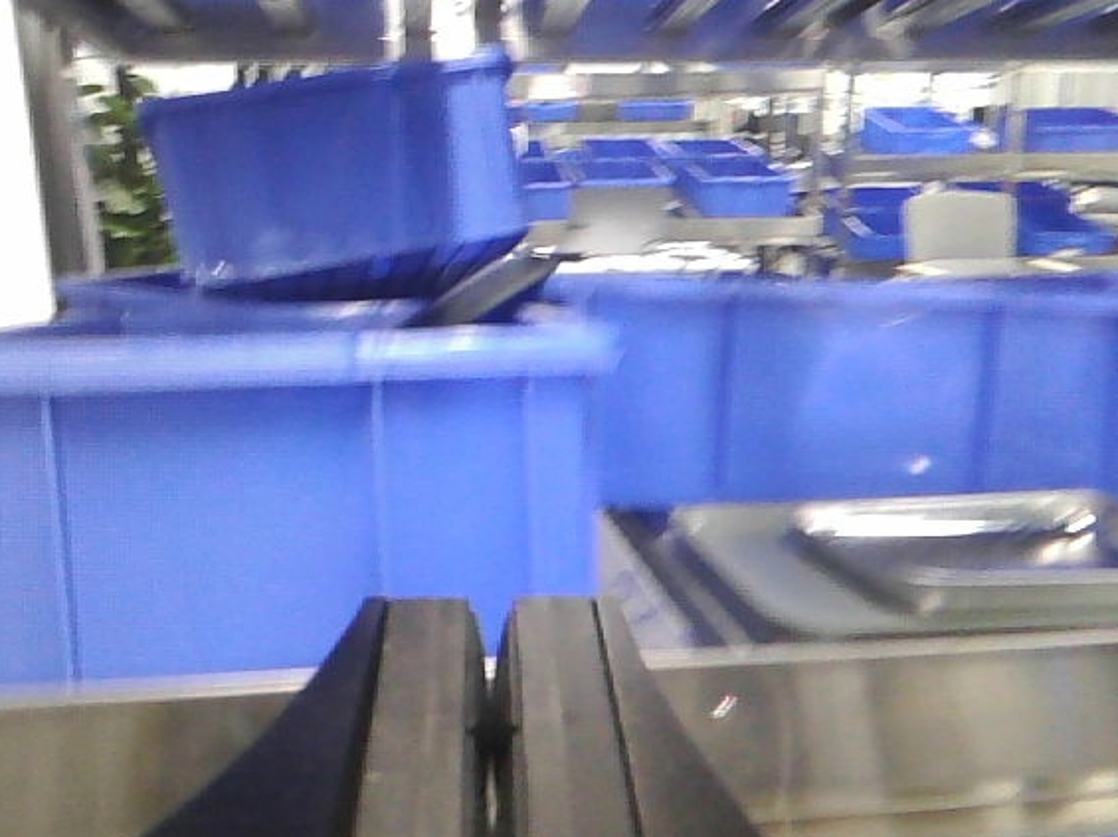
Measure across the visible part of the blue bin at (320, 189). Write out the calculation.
Physical span ≈ 32.6 cm
Endpoints: (171, 207), (513, 167)
Span in pixels = sqrt((513 - 171)^2 + (207 - 167)^2) = 344 px
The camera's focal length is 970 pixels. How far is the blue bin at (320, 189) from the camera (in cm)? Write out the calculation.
Depth = focal length * physical span / span in pixels = 970 * 32.6 / 344 = 91.9 cm
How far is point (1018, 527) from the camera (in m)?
0.703
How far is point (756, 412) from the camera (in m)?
0.725
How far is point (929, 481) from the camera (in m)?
0.742
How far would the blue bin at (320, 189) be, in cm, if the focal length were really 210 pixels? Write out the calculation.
Depth = focal length * physical span / span in pixels = 210 * 32.6 / 344 = 19.9 cm
